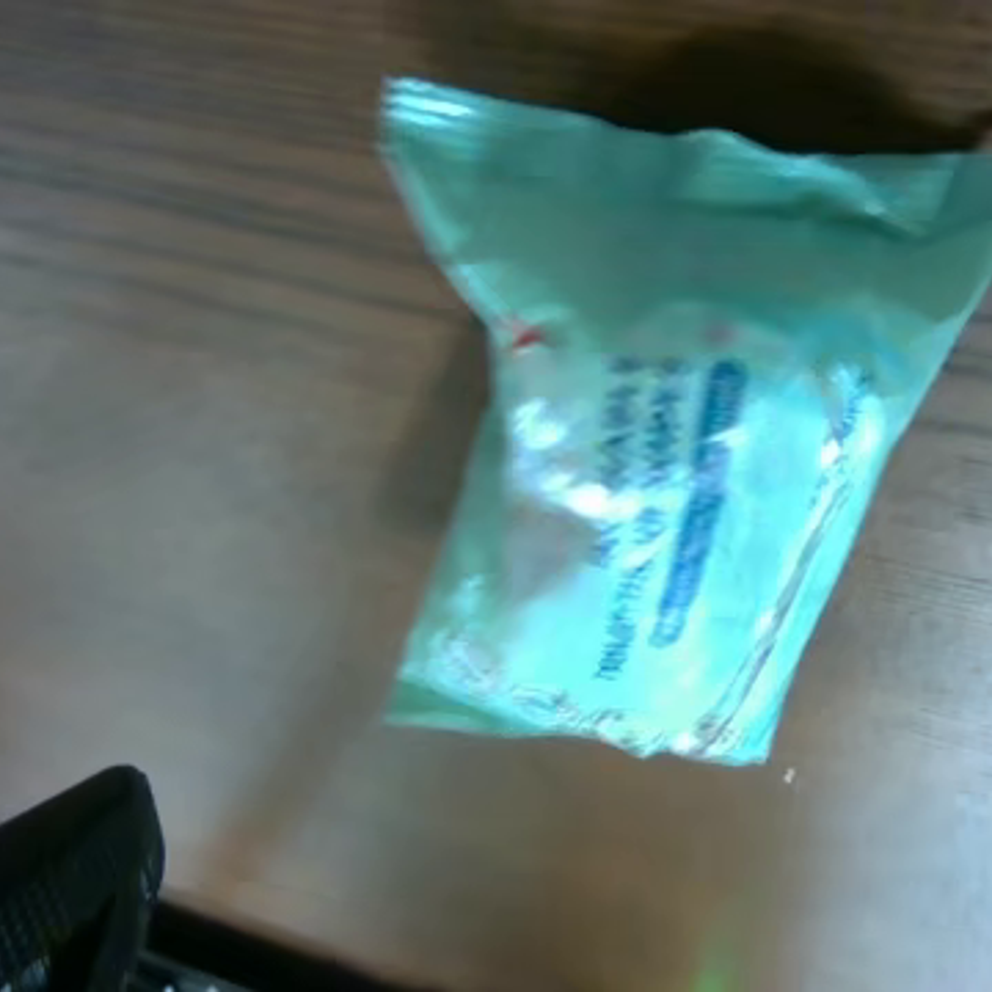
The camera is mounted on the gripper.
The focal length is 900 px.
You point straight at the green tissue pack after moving 16 millimetres right and 48 millimetres up.
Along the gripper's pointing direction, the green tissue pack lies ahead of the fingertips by 42 millimetres.
